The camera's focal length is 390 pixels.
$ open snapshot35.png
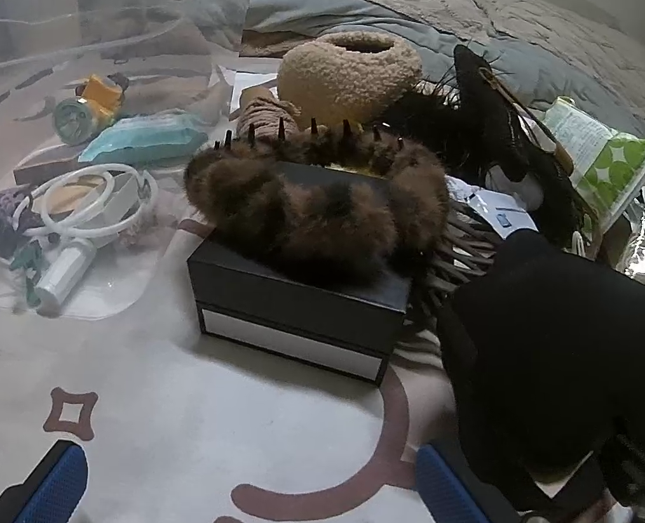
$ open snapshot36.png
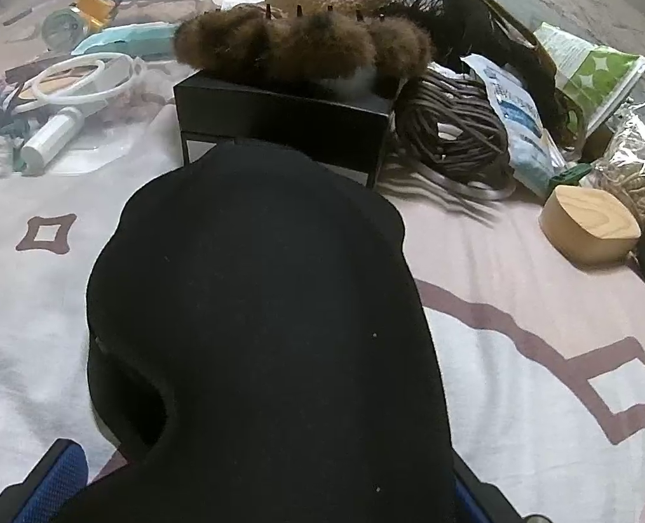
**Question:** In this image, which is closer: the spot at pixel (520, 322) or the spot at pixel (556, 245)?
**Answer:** spot at pixel (520, 322)

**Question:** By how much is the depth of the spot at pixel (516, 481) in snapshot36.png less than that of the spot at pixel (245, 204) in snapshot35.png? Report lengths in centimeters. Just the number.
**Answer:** 6.5

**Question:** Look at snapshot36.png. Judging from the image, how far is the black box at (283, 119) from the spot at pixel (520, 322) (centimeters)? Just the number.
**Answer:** 12.6

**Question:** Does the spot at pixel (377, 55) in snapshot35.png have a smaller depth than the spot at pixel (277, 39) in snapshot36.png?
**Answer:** no

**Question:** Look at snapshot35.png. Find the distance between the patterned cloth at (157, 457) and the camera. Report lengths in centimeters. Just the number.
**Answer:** 12.9

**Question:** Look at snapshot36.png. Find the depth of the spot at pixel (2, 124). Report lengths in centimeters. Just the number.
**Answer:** 18.7

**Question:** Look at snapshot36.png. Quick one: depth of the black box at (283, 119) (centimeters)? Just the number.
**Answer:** 15.8

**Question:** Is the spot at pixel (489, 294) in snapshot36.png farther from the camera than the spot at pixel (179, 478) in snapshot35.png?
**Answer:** yes

